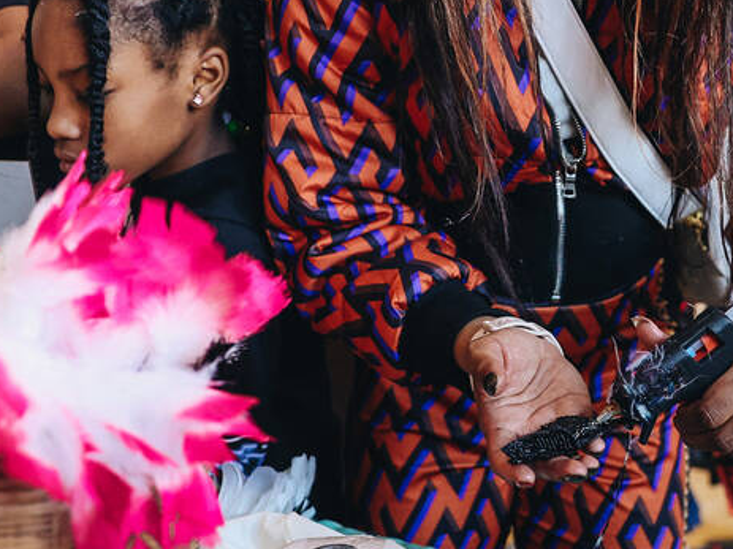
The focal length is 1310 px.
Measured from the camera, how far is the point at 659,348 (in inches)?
35.3

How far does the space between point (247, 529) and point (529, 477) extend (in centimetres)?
22

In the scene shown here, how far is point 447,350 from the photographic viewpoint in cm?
106

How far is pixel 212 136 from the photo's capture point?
1447 mm

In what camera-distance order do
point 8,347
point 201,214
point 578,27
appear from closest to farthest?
point 8,347 < point 578,27 < point 201,214

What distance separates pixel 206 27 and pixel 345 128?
12.5 inches

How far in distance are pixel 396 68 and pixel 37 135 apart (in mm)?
425

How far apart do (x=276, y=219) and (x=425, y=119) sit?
6.2 inches

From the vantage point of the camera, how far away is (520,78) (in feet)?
3.75

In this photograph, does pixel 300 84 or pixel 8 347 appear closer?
pixel 8 347

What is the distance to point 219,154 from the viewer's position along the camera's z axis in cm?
144

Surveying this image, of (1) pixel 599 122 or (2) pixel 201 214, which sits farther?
(2) pixel 201 214

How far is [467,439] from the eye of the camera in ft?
4.18

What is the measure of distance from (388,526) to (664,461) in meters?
0.28

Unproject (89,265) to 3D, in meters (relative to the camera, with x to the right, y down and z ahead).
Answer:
(-0.14, -0.01, 0.69)

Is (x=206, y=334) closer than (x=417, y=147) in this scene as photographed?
Yes

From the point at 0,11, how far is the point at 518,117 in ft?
2.02

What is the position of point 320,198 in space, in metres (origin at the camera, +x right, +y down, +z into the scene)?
(-0.04, -0.07, 1.15)

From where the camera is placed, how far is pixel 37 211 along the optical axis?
0.70 meters

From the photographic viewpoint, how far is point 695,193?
1.17 meters

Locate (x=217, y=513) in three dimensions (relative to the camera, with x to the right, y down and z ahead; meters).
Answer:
(-0.07, 0.12, 0.69)

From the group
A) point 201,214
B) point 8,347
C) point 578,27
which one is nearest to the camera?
point 8,347

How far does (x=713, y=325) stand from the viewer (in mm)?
906
